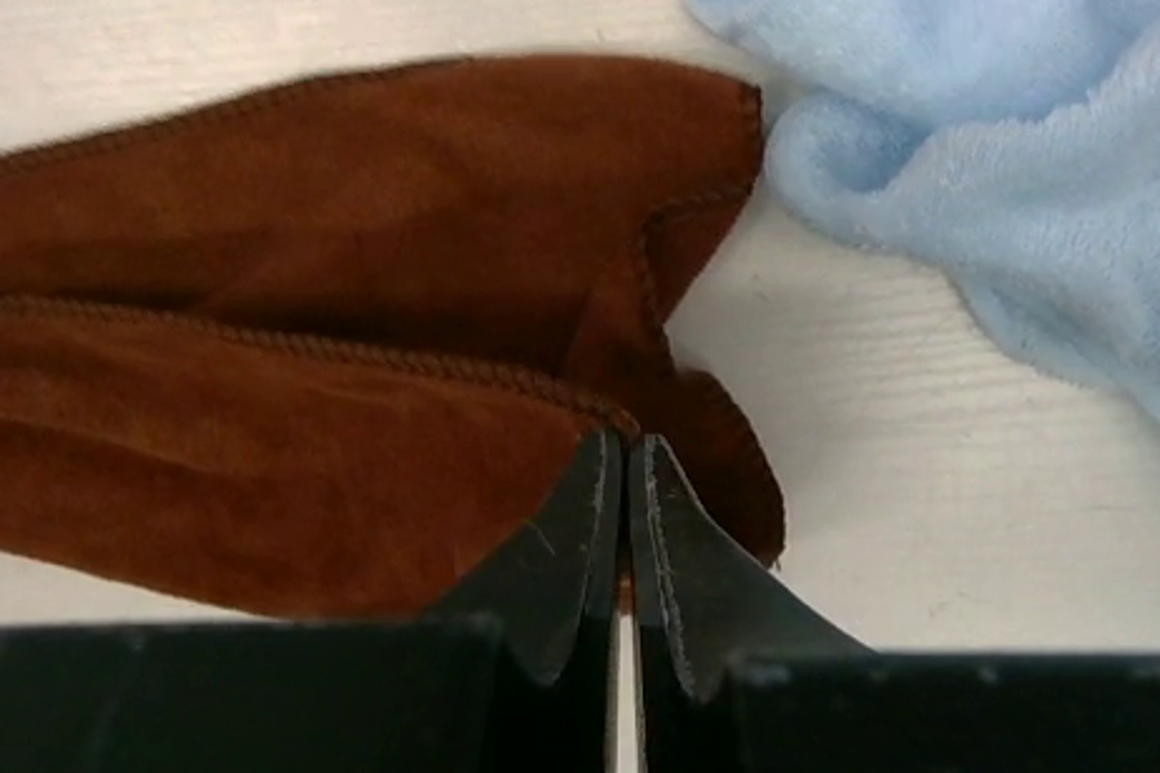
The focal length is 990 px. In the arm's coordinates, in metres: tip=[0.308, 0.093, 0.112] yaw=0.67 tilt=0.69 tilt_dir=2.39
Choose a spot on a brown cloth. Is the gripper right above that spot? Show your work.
Brown cloth: pixel (267, 350)
Going straight down, the gripper lands at: (676, 340)
Error right in the picture ≈ -0.100 m
Error up in the picture ≈ -0.002 m
Picture right, in the arm's axes = (cos(yaw), sin(yaw)) = (cos(0.67), sin(0.67)) = (0.784, 0.621)
Picture up, in the arm's axes = (-sin(yaw), cos(yaw)) = (-0.621, 0.784)
Move = error right · picture right + error up · picture up = -0.100 · (0.784, 0.621) + (-0.002) · (-0.621, 0.784) = (-0.077, -0.064) m
New position = tip + move = (0.308, 0.093) + (-0.077, -0.064) = (0.231, 0.029) m
Distance to move = √((-0.077)² + (-0.064)²) = 0.100 m
Lined up (within 0.02 m)? 0.100 ≥ 0.02, so no
